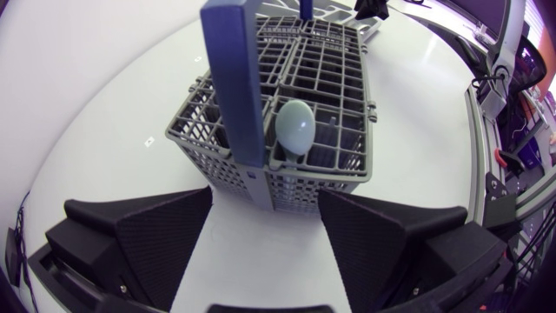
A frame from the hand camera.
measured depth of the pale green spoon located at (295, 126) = 104 millimeters
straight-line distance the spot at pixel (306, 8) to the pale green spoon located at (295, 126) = 186 millimeters
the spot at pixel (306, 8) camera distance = 200 millimeters
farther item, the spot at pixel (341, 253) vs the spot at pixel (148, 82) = the spot at pixel (148, 82)
